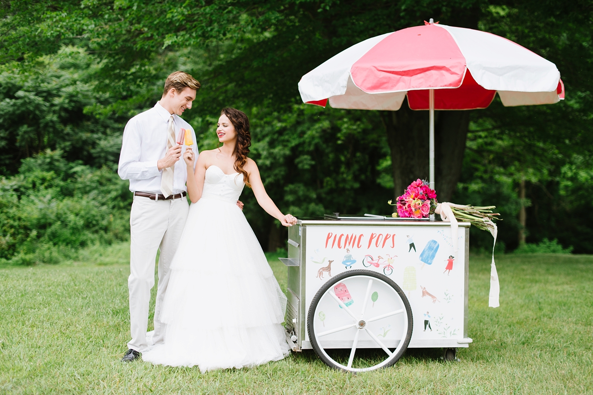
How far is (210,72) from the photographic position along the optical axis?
39.4 feet

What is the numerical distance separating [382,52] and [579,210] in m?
23.6

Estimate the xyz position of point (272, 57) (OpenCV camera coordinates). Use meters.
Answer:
(-0.49, -2.82, 10.24)

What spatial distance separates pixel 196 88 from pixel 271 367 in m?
2.25

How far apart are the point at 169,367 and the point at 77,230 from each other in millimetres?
10398

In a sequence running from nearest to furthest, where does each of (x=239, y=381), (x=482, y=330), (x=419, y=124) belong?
1. (x=239, y=381)
2. (x=482, y=330)
3. (x=419, y=124)

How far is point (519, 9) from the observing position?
1078 cm

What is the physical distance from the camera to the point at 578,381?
3639 mm

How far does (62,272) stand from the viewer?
26.2ft

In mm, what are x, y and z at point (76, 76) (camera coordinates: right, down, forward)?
(-6352, -3489, 14656)

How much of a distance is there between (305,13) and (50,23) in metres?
4.80

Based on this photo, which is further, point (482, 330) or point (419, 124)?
point (419, 124)

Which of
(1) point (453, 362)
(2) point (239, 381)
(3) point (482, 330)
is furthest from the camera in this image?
(3) point (482, 330)

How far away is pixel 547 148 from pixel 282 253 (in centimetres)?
787

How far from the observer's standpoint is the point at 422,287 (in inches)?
158

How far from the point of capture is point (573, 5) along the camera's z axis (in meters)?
8.95

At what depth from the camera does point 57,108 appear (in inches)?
590

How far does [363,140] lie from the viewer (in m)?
16.8

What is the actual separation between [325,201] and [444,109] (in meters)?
11.8

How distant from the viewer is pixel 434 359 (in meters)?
4.20

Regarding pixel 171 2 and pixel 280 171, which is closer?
pixel 171 2

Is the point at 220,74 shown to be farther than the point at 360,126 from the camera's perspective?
No

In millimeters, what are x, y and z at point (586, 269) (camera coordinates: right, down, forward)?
(5869, 1459, 10281)
